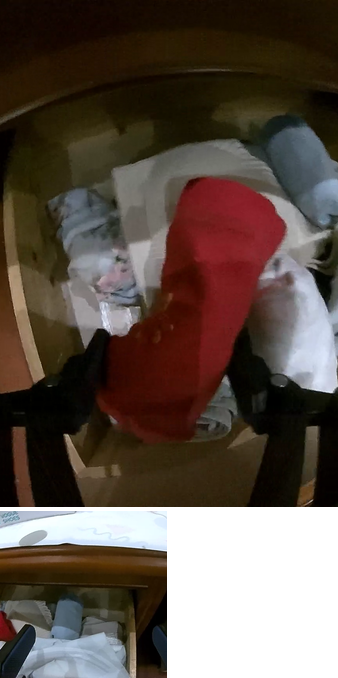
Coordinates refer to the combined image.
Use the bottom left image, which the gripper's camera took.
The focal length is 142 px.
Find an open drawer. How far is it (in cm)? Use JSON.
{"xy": [131, 635], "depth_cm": 21.6}
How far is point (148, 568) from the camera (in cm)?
12.0
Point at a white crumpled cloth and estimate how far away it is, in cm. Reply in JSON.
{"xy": [77, 667], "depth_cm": 16.0}
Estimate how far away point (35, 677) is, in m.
0.16
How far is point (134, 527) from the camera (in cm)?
13.3
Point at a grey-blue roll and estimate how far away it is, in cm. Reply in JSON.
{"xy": [67, 619], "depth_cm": 24.0}
